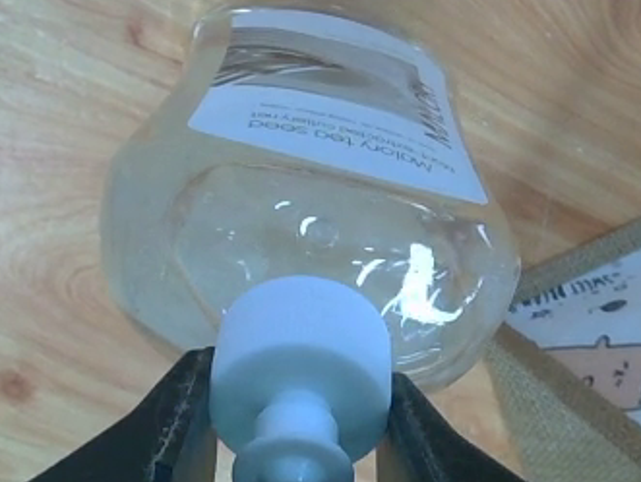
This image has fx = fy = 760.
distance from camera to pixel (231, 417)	12.7 cm
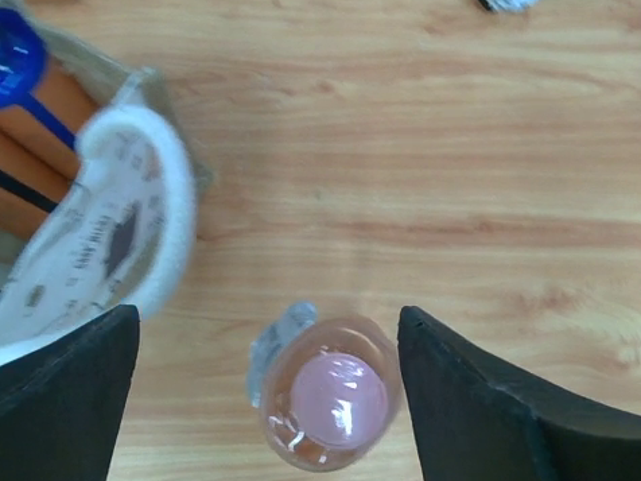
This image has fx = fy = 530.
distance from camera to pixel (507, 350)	37.3 cm
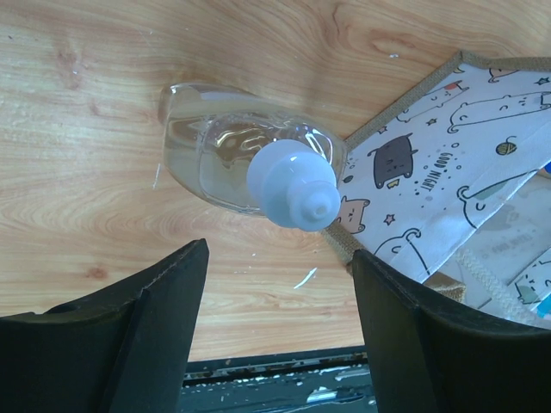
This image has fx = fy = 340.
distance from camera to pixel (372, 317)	11.2 cm
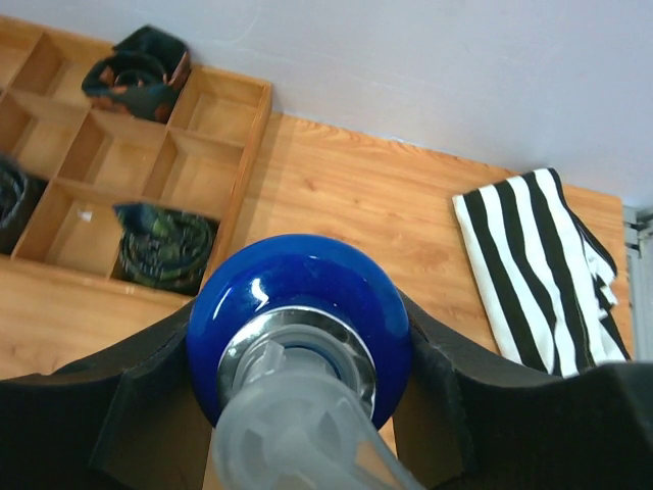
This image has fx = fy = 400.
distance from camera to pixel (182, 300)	35.8 cm
